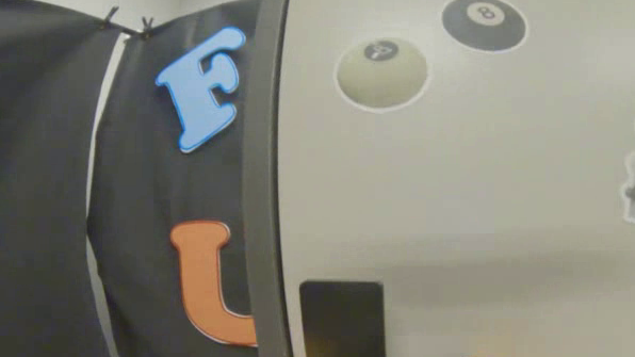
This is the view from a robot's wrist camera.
depth reading for the spot at (441, 264) ... 13.5cm
the black eight ball seen at (483, 22) depth estimate ... 15.3cm
depth at the spot at (128, 81) ... 106.1cm
the spot at (510, 158) distance from viewpoint ... 13.6cm
the spot at (118, 323) z distance from camera ... 85.5cm
the spot at (148, 296) distance from lens ... 86.6cm
the spot at (430, 225) camera range ... 14.0cm
lens-to-spot at (220, 333) distance ... 79.4cm
